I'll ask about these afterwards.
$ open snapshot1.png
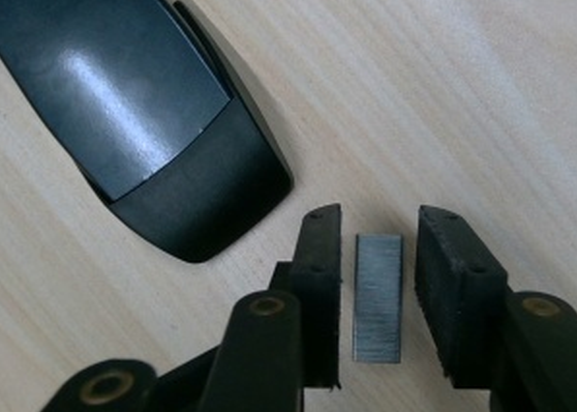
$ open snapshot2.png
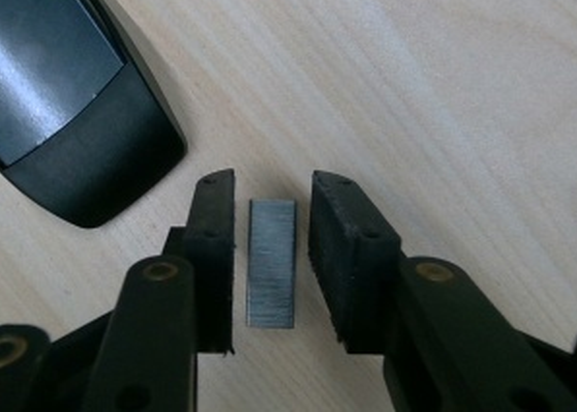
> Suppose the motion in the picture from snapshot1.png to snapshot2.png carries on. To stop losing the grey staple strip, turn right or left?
left
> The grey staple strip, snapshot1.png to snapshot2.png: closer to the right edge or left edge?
left edge
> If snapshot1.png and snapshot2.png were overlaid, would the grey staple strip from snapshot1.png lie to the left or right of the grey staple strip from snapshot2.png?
right
